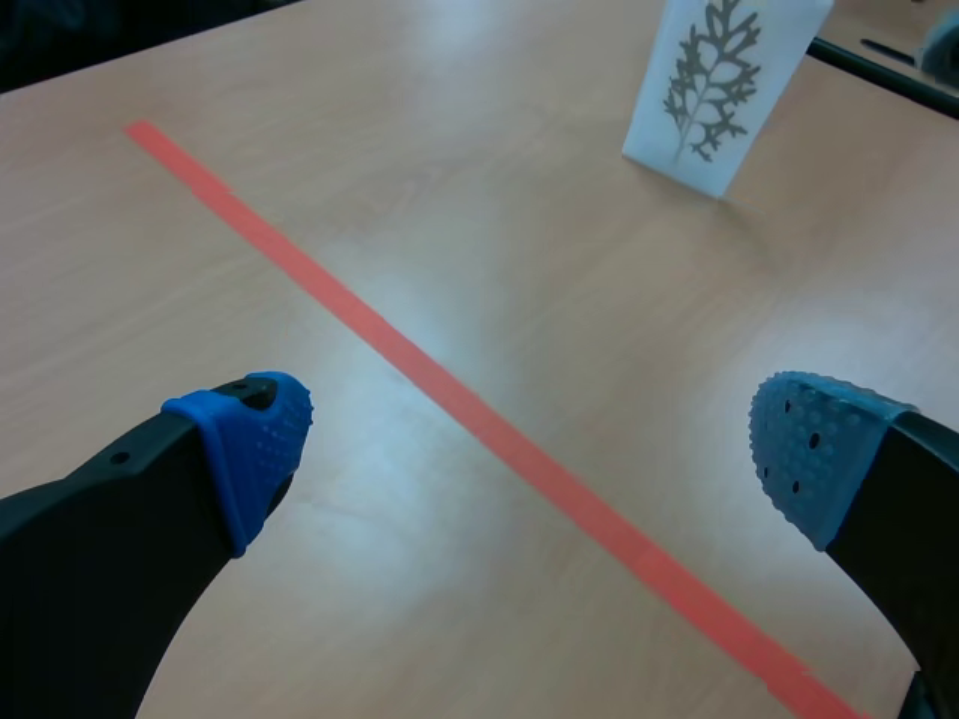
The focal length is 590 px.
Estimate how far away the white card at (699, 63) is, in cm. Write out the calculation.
Physical size ≈ 9.3 cm
Opposite edges: (655, 41), (777, 102)
Apparent size = √((777 − 655)² + (102 − 41)²) = 136 px
Depth = focal length × physical size ÷ apparent size = 590 × 9.3 ÷ 136 = 40.3 cm
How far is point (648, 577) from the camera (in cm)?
27.7
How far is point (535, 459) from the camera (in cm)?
30.7
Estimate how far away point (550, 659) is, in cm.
25.3
